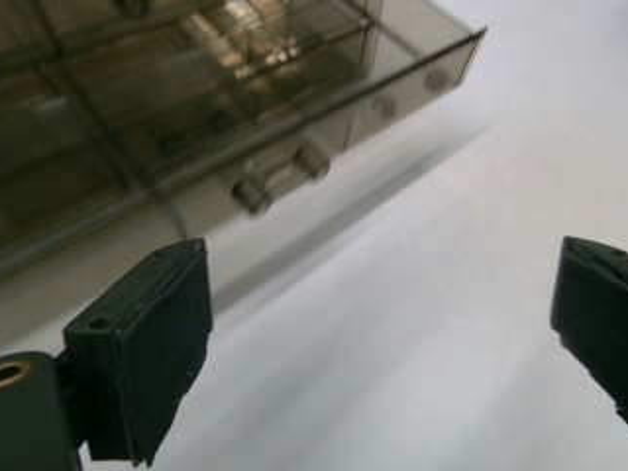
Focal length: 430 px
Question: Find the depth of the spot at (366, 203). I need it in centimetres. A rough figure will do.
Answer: Approximately 20 cm.

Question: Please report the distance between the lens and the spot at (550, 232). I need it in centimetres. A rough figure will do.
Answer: About 20 cm.

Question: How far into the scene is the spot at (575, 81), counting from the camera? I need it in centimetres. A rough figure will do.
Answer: Approximately 27 cm.

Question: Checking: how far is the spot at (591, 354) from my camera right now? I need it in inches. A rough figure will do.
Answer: It's about 3 in away.

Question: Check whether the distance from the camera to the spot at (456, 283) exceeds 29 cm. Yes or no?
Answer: no

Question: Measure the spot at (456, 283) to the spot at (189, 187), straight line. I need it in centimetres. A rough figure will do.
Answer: They're about 12 cm apart.

